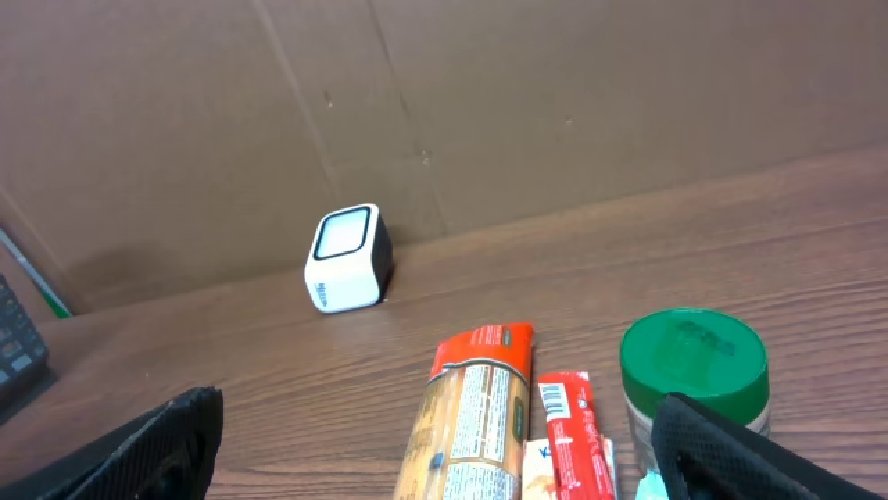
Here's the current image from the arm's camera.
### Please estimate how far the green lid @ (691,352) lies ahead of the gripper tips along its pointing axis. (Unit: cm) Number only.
10.9

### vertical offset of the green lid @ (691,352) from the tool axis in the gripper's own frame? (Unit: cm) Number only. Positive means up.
-6.8

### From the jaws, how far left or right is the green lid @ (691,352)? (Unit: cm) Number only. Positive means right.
+12.4

